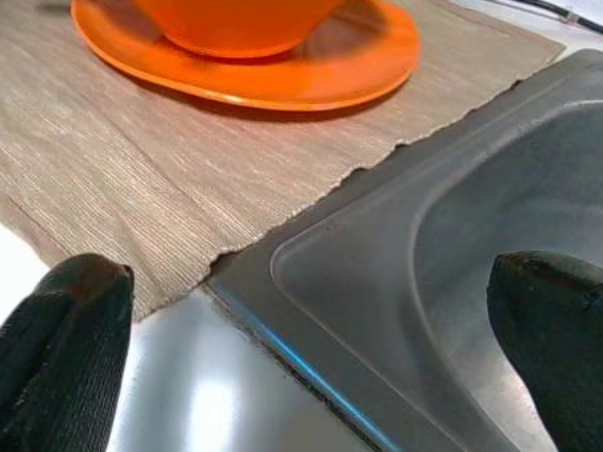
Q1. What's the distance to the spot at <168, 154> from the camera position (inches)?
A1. 9.8 in

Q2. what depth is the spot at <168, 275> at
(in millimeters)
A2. 196 mm

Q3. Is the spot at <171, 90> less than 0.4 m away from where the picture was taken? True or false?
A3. true

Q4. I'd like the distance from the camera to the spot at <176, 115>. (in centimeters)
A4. 27.2 cm

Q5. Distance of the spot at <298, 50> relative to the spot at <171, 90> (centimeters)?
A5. 8.9 cm

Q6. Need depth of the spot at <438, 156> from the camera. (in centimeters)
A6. 29.9 cm

